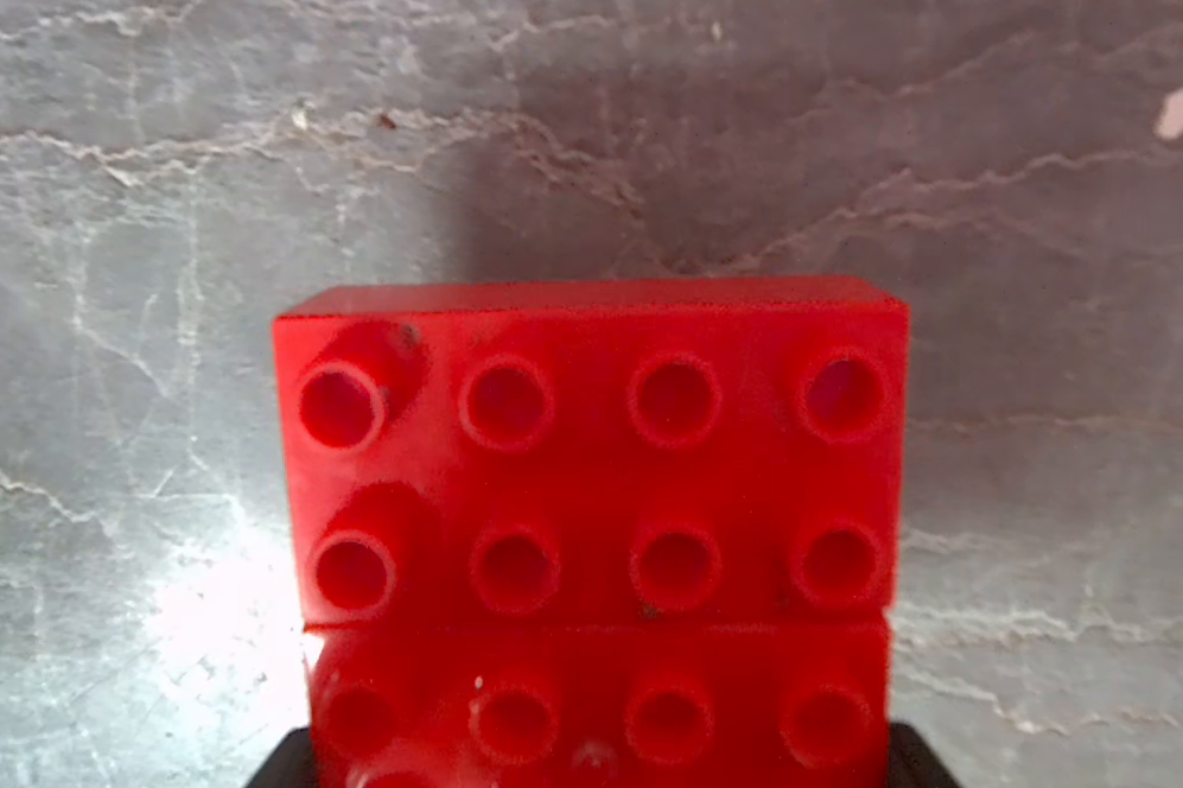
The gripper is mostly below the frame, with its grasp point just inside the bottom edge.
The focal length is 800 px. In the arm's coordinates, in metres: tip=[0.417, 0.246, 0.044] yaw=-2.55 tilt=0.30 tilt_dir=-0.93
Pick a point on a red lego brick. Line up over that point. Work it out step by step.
Red lego brick: at (566, 452)
Where the gripper would land: (609, 782)
Error right in the picture ≈ -0.004 m
Error up in the picture ≈ 0.040 m
Picture right, in the arm's axes = (cos(yaw), sin(yaw)) = (cos(-2.55), sin(-2.55)) = (-0.830, -0.558)
Picture up, in the arm's axes = (-sin(yaw), cos(yaw)) = (0.558, -0.830)
Move = error right · picture right + error up · picture up = -0.004 · (-0.830, -0.558) + 0.040 · (0.558, -0.830) = (0.026, -0.031) m
Target = tip + move = (0.417, 0.246) + (0.026, -0.031) = (0.443, 0.215) m
Length of the move = √(0.026² + (-0.031)²) = 0.040 m
Lined up already (within 0.02 m)? 0.040 ≥ 0.02, so no
